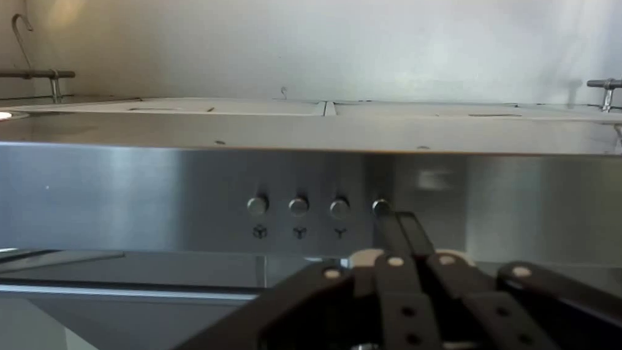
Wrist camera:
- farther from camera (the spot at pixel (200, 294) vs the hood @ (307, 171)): spot at pixel (200, 294)
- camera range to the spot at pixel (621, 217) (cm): 19
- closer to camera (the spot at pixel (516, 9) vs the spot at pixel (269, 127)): spot at pixel (269, 127)
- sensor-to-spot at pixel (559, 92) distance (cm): 64
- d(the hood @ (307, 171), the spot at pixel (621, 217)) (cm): 13
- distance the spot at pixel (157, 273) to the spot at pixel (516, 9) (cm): 60
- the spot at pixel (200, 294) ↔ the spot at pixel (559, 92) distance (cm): 60
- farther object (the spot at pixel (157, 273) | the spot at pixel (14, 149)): spot at pixel (157, 273)
